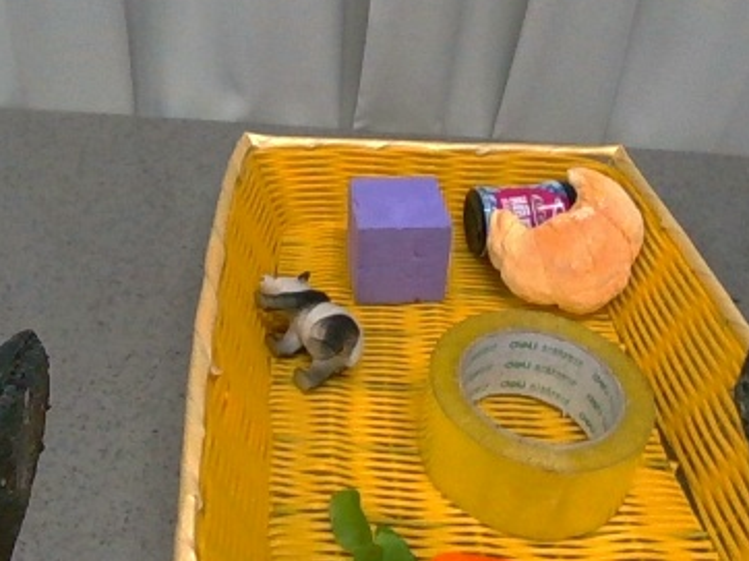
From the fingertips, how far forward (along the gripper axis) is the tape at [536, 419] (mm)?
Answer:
259mm
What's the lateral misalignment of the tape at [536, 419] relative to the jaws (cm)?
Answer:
right by 11.6cm
